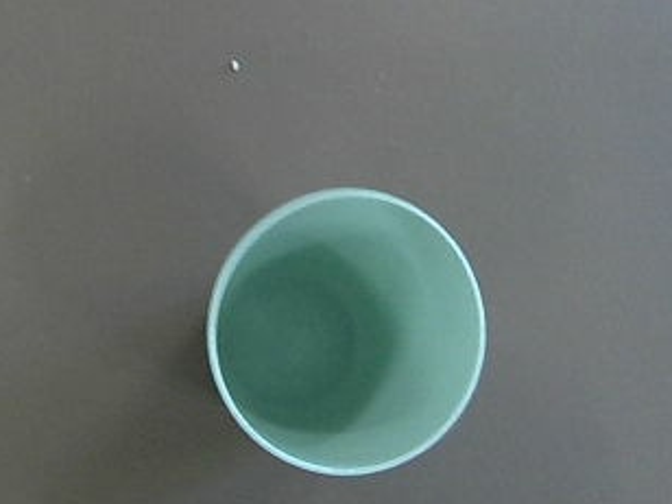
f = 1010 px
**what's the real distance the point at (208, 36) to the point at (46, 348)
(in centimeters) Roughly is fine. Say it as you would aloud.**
Twelve centimetres

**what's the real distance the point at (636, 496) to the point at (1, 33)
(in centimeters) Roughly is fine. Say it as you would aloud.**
Twenty-eight centimetres

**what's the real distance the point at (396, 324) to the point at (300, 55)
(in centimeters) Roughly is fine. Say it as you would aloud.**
Eleven centimetres

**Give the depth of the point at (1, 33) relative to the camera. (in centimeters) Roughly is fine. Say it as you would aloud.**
Thirty-five centimetres

